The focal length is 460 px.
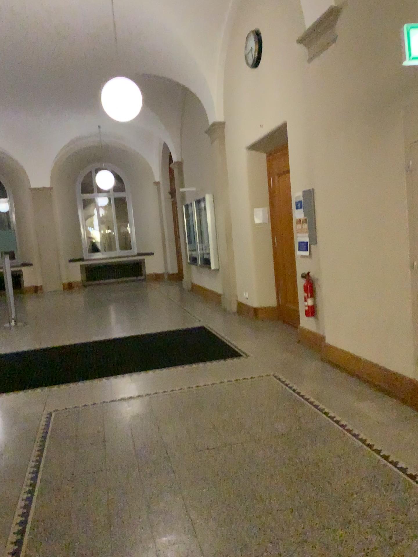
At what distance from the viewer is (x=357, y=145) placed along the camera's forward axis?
3.89 metres

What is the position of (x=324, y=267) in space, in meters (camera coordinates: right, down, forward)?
(1.18, -0.05, 4.68)

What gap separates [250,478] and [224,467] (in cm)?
20

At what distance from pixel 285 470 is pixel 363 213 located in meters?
2.22

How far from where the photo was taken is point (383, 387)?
12.5 ft

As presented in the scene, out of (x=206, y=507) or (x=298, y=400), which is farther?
(x=298, y=400)

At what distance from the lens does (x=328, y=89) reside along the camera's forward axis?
13.9ft

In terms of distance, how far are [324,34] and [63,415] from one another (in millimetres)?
4040

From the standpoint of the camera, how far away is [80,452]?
3.15m

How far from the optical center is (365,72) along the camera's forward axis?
3660 mm

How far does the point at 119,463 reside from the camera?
2955 mm

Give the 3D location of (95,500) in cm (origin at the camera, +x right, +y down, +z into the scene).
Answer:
(-62, 126, 256)

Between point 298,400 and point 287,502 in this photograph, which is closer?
point 287,502

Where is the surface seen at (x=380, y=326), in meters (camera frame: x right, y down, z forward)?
(1.43, 0.45, 3.84)

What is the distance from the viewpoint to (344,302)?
4410 mm

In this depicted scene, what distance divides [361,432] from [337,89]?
2876mm

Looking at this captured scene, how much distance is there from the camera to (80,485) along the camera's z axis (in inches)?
108

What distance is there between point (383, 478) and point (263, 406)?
127cm

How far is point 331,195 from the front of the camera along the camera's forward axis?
14.6 feet

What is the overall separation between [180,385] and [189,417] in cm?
82
